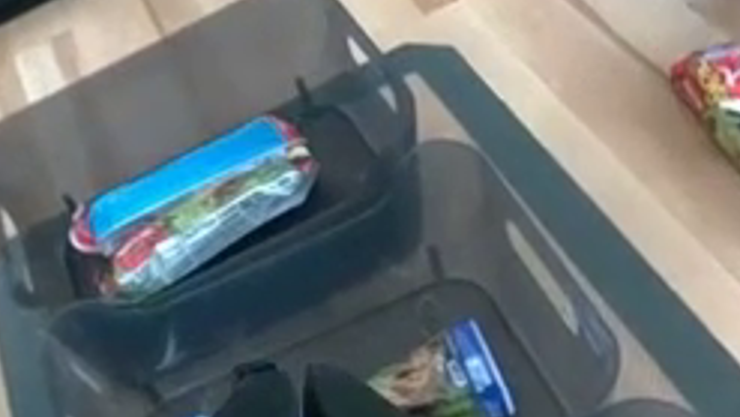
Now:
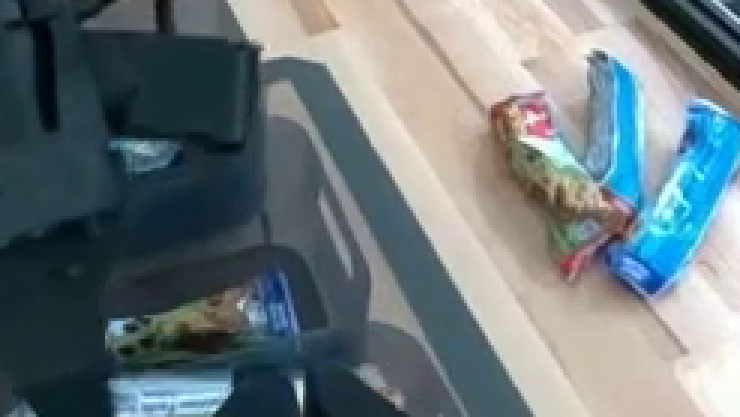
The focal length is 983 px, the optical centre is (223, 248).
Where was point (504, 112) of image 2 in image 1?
[691, 73]
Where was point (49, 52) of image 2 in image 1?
moved
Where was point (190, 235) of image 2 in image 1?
[348, 284]
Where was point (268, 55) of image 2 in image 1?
[384, 46]
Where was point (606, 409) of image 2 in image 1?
out of view
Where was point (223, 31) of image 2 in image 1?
[339, 36]
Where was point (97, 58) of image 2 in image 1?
moved
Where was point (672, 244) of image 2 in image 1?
out of view
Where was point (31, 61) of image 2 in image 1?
moved
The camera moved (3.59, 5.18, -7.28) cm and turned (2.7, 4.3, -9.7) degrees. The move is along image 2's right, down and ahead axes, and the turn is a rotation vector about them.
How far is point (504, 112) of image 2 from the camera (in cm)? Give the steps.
Same point in image 1: (691, 73)
Lens distortion: small
Corrected for the turn = (691, 73) rotated by (-2.7, -4.3, 9.7) degrees = (619, 197)
Disparity in x = 619 − 504 = 115 px
Pixels from centre = 619 − 223 = 396 px
Depth = (focal length × move right − pixels from centre × move ahead) ÷ disparity = (983 × 3.59 − 396 × (-7.28)) ÷ 115 = (3528.97 − (-2882.88)) ÷ 115 = 6411.85 ÷ 115 = 55.8 cm
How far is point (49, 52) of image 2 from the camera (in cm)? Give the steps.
Same point in image 1: it moved, so can't triangulate
Estimated depth ≈ 28.0 cm
